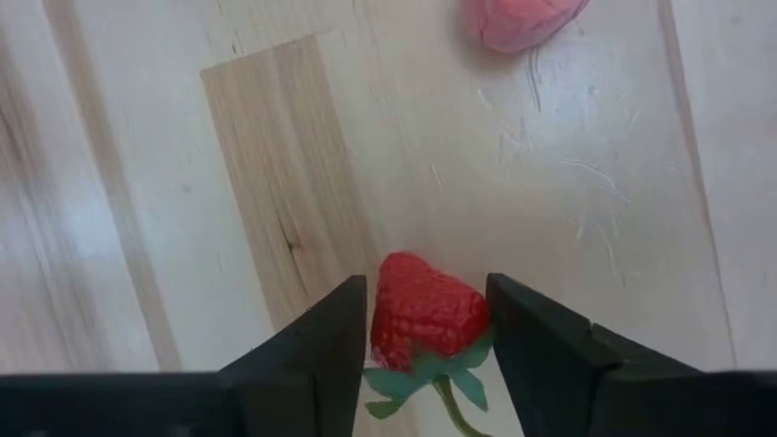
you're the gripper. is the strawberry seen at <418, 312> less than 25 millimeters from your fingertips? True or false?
True
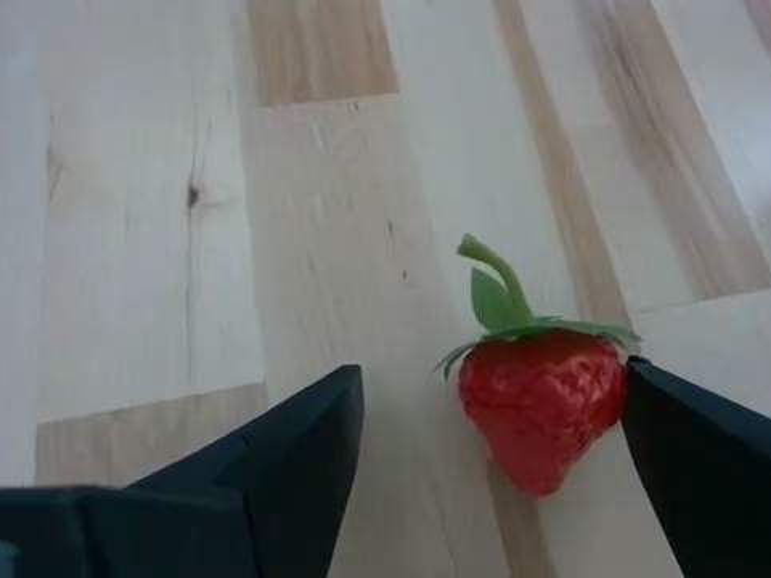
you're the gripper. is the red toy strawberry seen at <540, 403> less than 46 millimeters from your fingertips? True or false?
True
